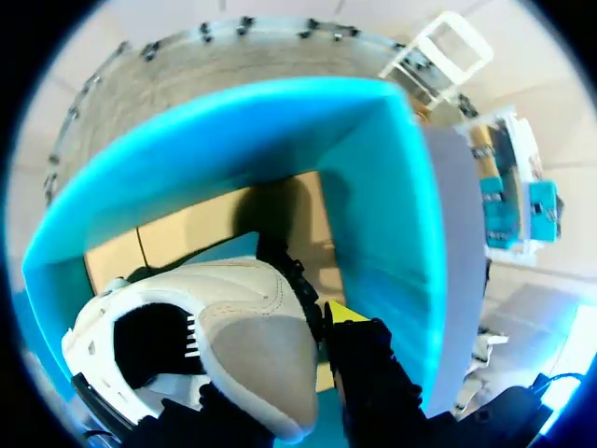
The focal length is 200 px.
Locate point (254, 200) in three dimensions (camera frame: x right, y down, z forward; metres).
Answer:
(-0.056, -0.029, 0.184)

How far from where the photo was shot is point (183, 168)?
0.08 metres

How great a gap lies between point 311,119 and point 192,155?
0.06 m

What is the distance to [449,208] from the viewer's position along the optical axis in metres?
0.25

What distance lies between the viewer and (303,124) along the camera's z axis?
0.267 feet

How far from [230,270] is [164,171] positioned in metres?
0.06

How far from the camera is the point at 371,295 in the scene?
0.14 m

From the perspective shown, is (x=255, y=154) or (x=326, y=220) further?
(x=326, y=220)

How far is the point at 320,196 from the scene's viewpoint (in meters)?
0.20

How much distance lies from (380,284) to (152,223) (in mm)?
226

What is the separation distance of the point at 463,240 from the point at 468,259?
0.142ft

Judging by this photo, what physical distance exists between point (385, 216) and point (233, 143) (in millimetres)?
83

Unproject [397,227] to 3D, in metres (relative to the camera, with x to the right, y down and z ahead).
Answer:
(0.042, -0.001, 0.089)

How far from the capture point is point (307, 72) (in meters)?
0.94

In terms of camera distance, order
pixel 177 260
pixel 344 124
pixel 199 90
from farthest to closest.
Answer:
pixel 199 90 → pixel 177 260 → pixel 344 124

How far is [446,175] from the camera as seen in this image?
247 mm

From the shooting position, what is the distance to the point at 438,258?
0.238 feet

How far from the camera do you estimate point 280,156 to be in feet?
0.40

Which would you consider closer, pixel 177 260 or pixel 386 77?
pixel 177 260

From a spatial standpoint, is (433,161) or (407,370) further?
(433,161)

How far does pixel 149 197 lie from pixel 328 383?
29.5 centimetres

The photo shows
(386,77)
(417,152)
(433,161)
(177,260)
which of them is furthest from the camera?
(386,77)

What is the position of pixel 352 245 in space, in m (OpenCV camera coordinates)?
(0.033, 0.012, 0.155)
